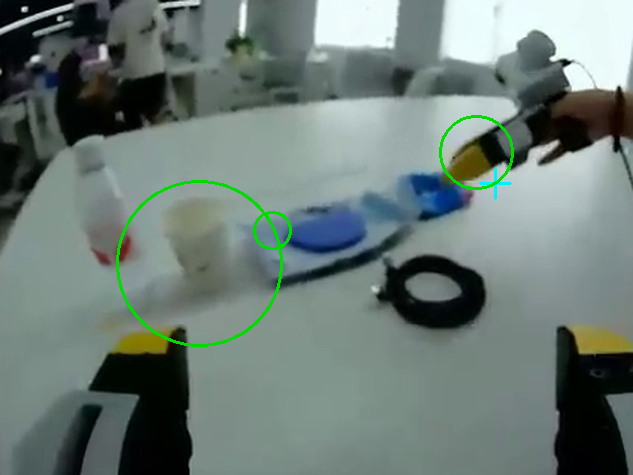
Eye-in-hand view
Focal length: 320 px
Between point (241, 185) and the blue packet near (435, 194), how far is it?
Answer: Between the blue packet near (435, 194) and point (241, 185), the distance is 32.1 centimeters.
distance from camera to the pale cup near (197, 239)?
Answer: The camera's distance to the pale cup near (197, 239) comes out to 28.1 centimeters.
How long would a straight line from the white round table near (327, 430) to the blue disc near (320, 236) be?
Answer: From the white round table near (327, 430) to the blue disc near (320, 236) it is 23.3 centimeters.
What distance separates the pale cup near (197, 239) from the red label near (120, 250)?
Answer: The Euclidean distance from the pale cup near (197, 239) to the red label near (120, 250) measures 7.9 centimeters.
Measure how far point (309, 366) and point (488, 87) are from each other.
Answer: Between point (309, 366) and point (488, 87), the distance is 265.4 centimeters.
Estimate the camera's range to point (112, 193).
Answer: Along the camera's viewing axis, point (112, 193) is 23.9 centimeters out.
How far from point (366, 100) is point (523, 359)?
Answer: Measured in 3D, the distance from point (523, 359) to point (366, 100) is 112.5 centimeters.
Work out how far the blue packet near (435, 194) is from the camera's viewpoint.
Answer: In camera coordinates, the blue packet near (435, 194) has a depth of 46.9 centimeters.
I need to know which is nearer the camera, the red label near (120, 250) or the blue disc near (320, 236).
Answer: Of the two, the red label near (120, 250) and the blue disc near (320, 236), the one nearest the camera is the red label.
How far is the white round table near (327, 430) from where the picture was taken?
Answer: The distance from the camera to the white round table near (327, 430) is 20.6 centimeters.
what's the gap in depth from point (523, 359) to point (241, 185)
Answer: The front-to-back separation from point (523, 359) back to point (241, 185) is 29.0 centimeters.
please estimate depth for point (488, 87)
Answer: Point (488, 87) lies at roughly 209.0 centimeters from the camera.
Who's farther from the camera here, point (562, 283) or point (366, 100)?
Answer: Depth comparison of point (562, 283) and point (366, 100): the farther is point (366, 100).
